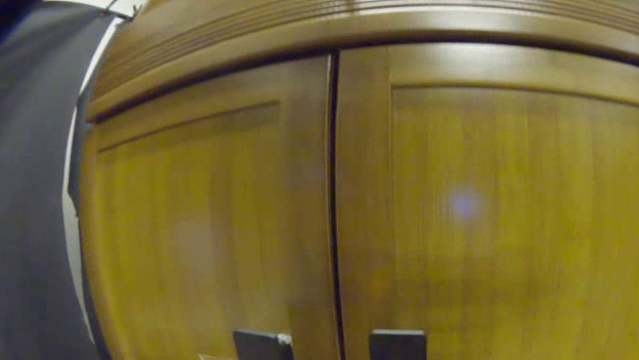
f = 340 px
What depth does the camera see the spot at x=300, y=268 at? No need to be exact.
19 cm.
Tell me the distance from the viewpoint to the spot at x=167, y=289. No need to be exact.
23 cm.
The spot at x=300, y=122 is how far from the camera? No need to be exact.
20 cm.
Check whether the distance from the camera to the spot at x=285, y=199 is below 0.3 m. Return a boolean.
True
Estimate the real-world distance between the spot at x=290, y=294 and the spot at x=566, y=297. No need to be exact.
17 cm.
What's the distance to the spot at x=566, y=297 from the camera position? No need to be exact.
14 cm.
